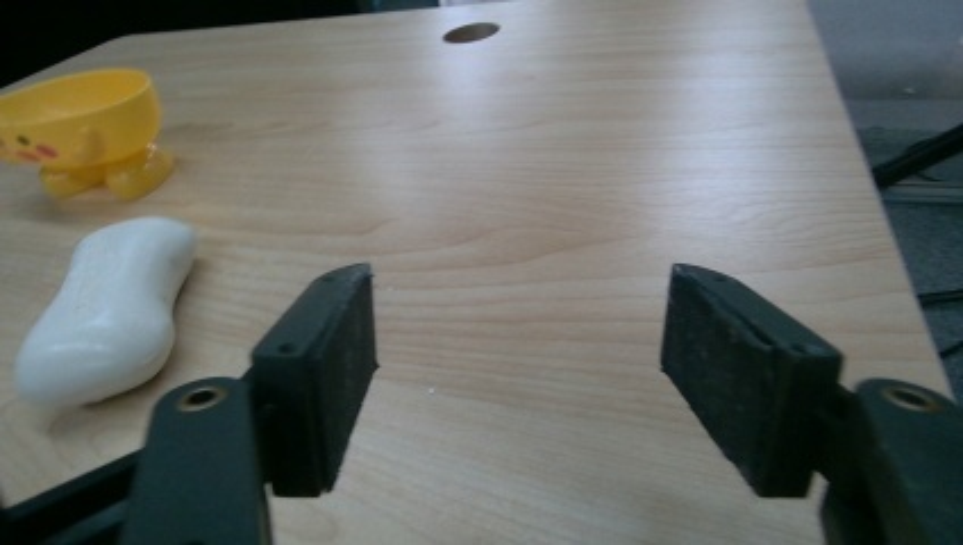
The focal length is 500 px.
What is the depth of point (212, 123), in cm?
37.9
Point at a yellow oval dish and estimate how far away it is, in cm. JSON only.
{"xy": [78, 119], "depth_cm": 25.9}
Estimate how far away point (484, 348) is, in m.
0.17
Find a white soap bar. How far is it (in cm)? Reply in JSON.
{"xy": [98, 344], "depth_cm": 16.8}
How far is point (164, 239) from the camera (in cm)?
21.4
